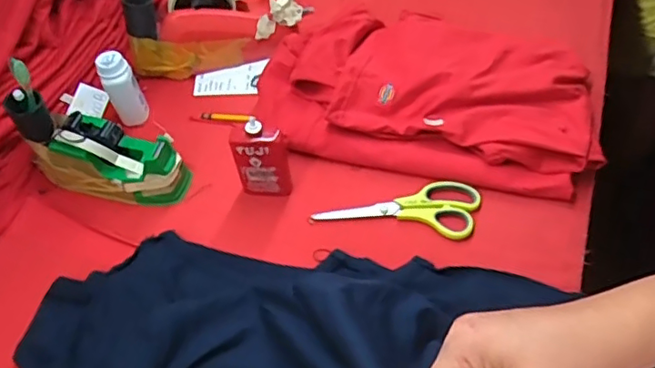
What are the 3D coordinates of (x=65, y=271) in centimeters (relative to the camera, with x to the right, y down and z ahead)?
(-28.9, 9.7, 63.7)

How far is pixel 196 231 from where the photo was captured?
2.200 feet

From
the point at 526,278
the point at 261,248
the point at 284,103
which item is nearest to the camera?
the point at 526,278

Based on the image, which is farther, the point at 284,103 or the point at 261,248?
the point at 284,103

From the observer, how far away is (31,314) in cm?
60.5

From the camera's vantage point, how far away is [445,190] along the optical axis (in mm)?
663

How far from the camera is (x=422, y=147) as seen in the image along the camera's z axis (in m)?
0.688

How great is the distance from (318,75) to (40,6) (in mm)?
363

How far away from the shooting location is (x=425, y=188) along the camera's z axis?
2.175 ft

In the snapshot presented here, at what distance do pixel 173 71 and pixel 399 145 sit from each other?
341 mm

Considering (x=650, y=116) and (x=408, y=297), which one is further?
(x=650, y=116)

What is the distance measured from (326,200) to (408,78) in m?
0.193

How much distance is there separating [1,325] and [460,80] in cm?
58.7

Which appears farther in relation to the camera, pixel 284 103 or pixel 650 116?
pixel 650 116

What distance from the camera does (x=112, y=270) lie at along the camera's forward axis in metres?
0.618

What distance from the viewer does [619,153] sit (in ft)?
4.983

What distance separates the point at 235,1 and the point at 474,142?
1.229ft

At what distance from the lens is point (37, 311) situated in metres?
0.599

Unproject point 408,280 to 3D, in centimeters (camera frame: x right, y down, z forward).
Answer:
(8.0, 9.5, 57.1)

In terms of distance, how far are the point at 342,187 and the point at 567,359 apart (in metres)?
0.399

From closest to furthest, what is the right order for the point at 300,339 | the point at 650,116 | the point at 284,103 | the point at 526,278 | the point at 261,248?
the point at 300,339 → the point at 526,278 → the point at 261,248 → the point at 284,103 → the point at 650,116

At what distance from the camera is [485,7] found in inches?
34.56

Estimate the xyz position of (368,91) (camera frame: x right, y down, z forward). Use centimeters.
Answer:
(5.1, -11.5, 71.5)
